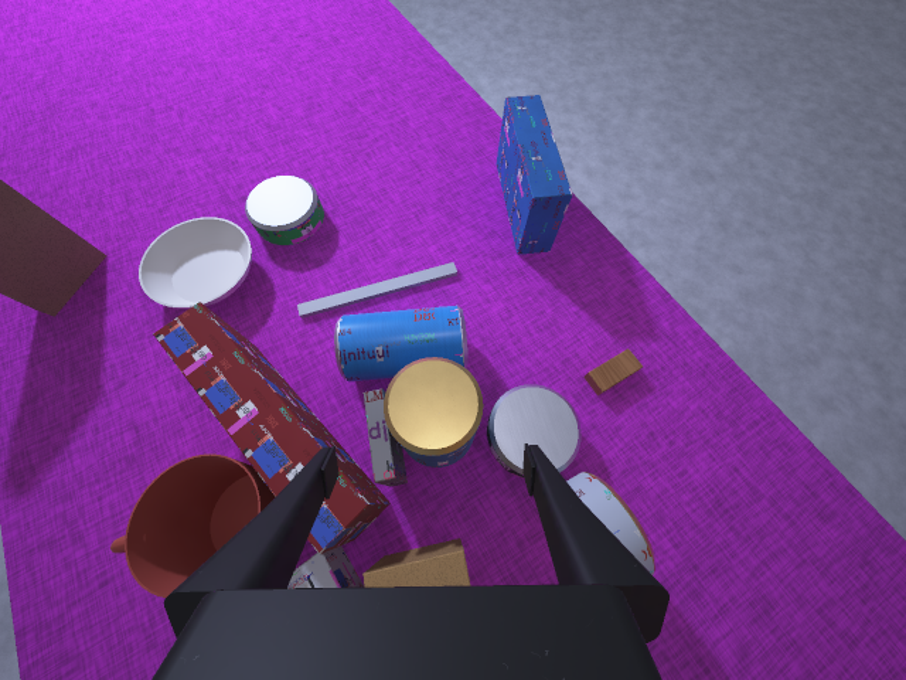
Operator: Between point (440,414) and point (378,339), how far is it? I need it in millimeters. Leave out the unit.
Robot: 108
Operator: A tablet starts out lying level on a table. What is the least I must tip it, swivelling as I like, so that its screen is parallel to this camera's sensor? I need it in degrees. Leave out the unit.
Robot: 23
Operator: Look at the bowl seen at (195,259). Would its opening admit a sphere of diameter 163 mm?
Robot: no
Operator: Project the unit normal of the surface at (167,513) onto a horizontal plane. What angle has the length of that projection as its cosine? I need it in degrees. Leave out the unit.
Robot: 4
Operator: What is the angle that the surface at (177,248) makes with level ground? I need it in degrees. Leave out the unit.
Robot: 48
